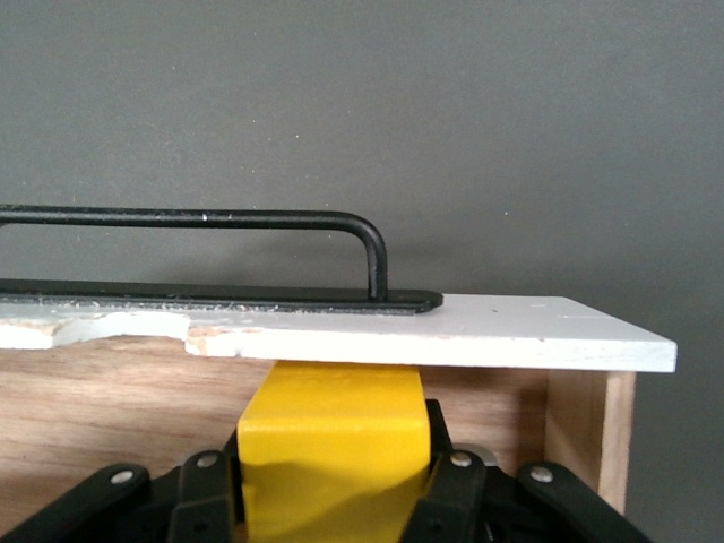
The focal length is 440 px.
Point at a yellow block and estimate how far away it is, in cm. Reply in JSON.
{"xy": [335, 434], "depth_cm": 10.7}
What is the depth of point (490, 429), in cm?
20.3
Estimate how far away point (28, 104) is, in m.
0.301
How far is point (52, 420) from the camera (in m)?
0.195
